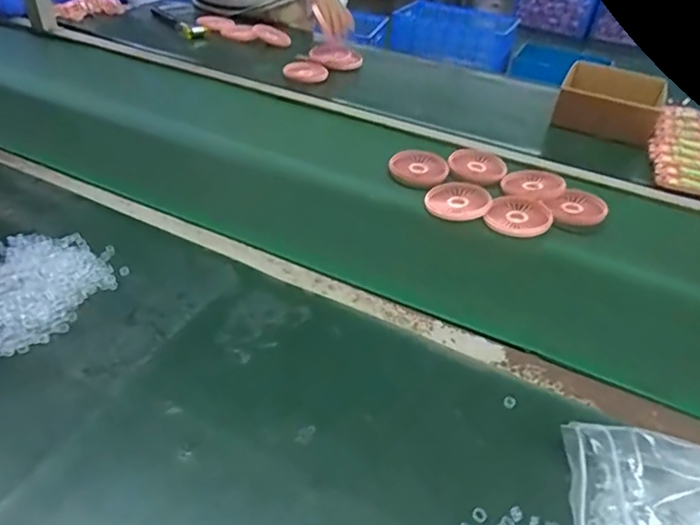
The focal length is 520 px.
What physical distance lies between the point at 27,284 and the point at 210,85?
69.6 centimetres

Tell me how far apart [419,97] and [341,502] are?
2.812ft

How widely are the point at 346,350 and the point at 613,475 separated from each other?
0.771ft

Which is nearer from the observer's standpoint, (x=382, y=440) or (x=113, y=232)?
(x=382, y=440)

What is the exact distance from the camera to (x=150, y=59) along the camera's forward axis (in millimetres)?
1168

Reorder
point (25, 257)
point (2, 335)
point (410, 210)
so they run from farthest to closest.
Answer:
point (410, 210)
point (25, 257)
point (2, 335)

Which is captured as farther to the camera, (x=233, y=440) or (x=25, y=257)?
(x=25, y=257)

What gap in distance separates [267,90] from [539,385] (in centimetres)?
82.4

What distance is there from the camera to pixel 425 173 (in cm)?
80.2

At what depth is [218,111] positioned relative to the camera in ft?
3.700

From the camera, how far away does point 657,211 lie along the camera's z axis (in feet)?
2.466

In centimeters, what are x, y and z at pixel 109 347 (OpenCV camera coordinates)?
(-22.1, 7.8, 48.2)

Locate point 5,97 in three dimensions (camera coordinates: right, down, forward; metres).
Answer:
(-0.672, -0.322, 1.024)

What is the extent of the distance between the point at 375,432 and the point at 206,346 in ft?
0.575

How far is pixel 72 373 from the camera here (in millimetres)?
458

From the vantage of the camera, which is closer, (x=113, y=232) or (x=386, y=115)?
(x=113, y=232)

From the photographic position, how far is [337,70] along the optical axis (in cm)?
113.7

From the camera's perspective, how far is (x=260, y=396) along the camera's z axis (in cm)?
45.2

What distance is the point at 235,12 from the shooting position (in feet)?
4.683

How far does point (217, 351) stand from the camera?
48.5 cm

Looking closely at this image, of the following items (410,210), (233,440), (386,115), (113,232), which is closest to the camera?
(233,440)

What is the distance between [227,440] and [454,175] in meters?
0.536

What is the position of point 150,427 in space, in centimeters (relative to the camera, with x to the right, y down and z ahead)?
(-15.9, 13.2, 41.9)
